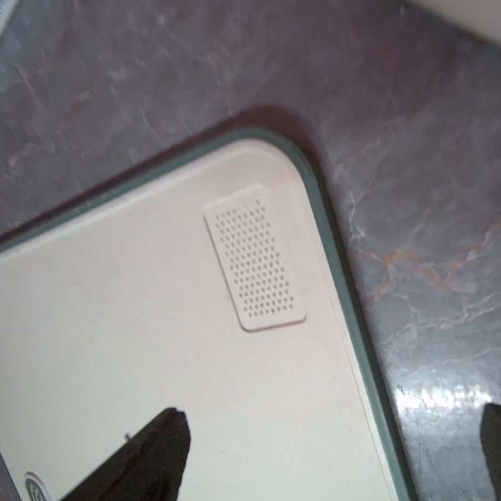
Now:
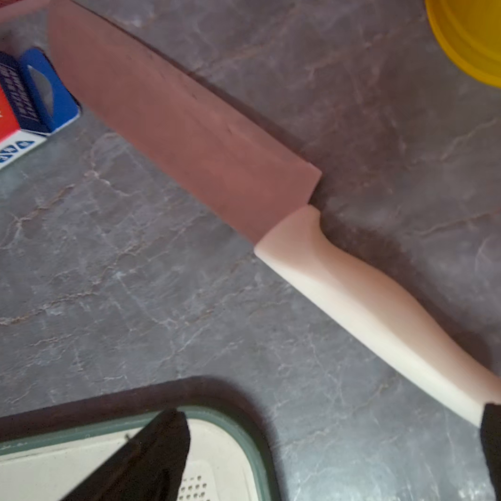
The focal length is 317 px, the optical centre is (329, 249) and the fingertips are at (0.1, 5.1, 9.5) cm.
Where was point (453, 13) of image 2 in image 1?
out of view
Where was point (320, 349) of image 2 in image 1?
[366, 47]
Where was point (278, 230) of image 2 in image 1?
out of view
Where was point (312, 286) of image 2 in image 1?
out of view
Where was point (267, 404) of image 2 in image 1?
[315, 124]
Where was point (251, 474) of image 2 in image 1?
[308, 203]
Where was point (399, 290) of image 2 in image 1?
out of view
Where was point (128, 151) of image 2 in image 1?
out of view
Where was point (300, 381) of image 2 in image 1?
[346, 90]
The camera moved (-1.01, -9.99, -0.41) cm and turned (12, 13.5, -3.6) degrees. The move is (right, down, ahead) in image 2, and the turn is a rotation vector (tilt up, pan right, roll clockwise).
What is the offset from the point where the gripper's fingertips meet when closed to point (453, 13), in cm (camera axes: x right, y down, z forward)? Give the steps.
Same point in image 1: out of view, so can't triangulate
Depth ~ 13.0 cm
Right of the camera ~ 5.1 cm
Down from the camera ~ -9.0 cm
From the fingertips = (right, down, depth) - fingertips = (5.1, -9.0, 13.0) - (0.1, 5.1, 9.5) = (5.0, -14.1, 3.5) cm
Between the fingers? no
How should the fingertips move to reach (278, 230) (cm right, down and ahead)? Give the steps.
Same point in image 1: out of view, so can't triangulate
Depth ~ 14.5 cm
Right of the camera = (x - centre x) * depth / focal length = (278 - 329) * 14.5 / 317 = -2.3 cm
Down from the camera = (y - centre y) * depth / focal length = (230 - 249) * 14.5 / 317 = -0.9 cm
From the fingertips = (right, down, depth) - fingertips = (-2.3, -0.9, 14.5) - (0.1, 5.1, 9.5) = (-2.4, -6.0, 5.0) cm
Between the fingers? no
